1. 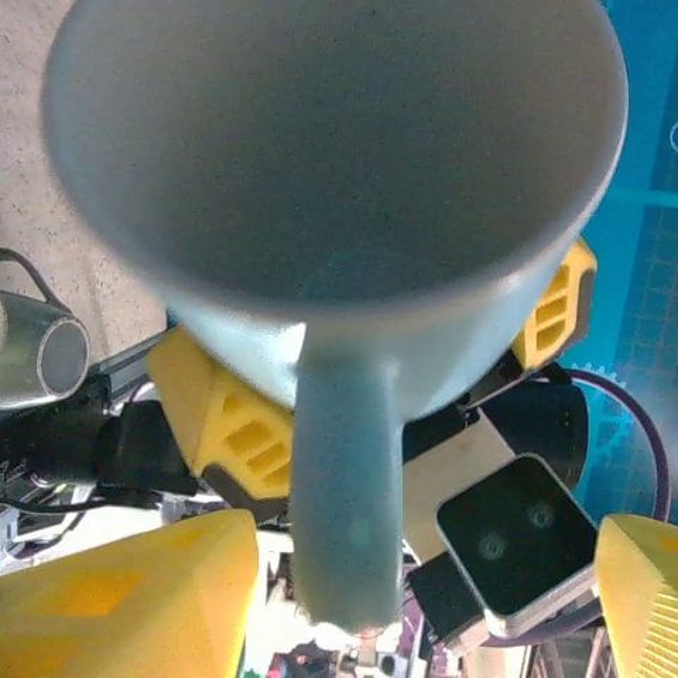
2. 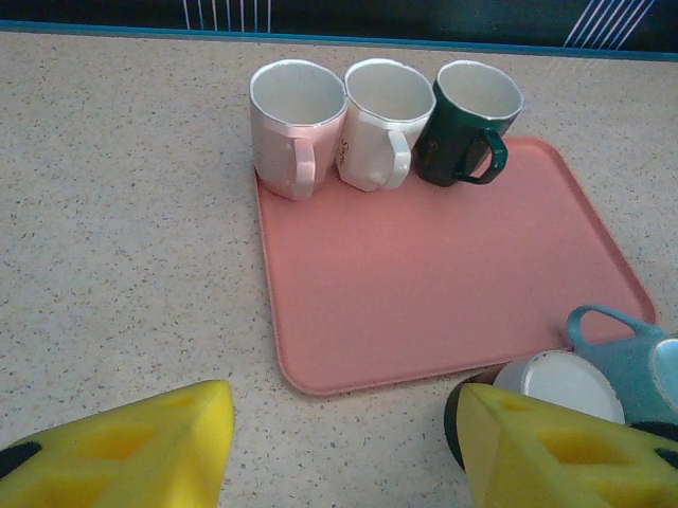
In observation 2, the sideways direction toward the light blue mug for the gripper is right.
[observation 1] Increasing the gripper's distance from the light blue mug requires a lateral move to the right.
